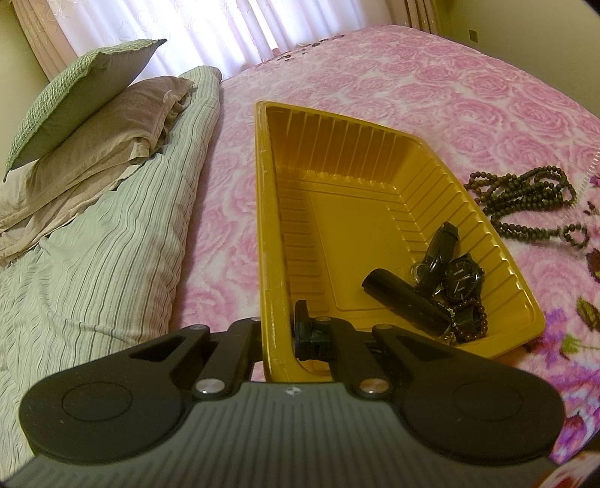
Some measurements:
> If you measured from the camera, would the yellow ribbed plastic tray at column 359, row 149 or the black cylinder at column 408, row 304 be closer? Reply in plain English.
In the comparison between the yellow ribbed plastic tray at column 359, row 149 and the black cylinder at column 408, row 304, the closer to the camera is the black cylinder.
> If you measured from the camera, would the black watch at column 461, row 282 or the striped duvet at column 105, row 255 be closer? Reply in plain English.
In the comparison between the black watch at column 461, row 282 and the striped duvet at column 105, row 255, the closer to the camera is the black watch.
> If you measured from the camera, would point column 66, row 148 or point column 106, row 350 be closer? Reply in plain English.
In the comparison between point column 66, row 148 and point column 106, row 350, the closer to the camera is point column 106, row 350.
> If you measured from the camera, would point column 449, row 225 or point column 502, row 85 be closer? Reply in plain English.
In the comparison between point column 449, row 225 and point column 502, row 85, the closer to the camera is point column 449, row 225.
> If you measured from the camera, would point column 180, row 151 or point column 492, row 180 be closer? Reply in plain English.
In the comparison between point column 180, row 151 and point column 492, row 180, the closer to the camera is point column 492, row 180.
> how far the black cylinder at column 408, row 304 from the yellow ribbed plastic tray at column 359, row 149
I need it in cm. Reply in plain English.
In the real scene, the black cylinder at column 408, row 304 and the yellow ribbed plastic tray at column 359, row 149 are separated by 18.8 cm, point to point.
